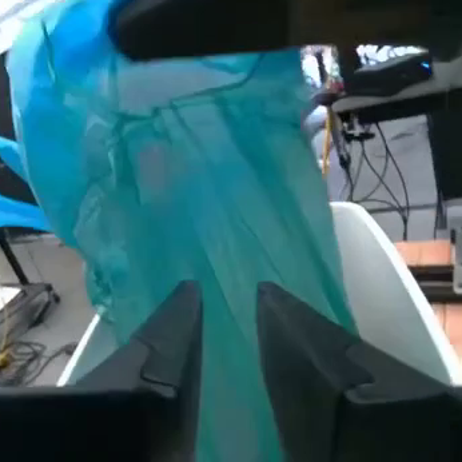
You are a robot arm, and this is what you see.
I need to move sideways to line up with the hanging bag at pixel [194, 210], and the move is 1.1 cm left.
Ignoring sideways offset, the hanging bag at pixel [194, 210] is ahead of the fingertips along the gripper's pointing direction by 3.3 cm.
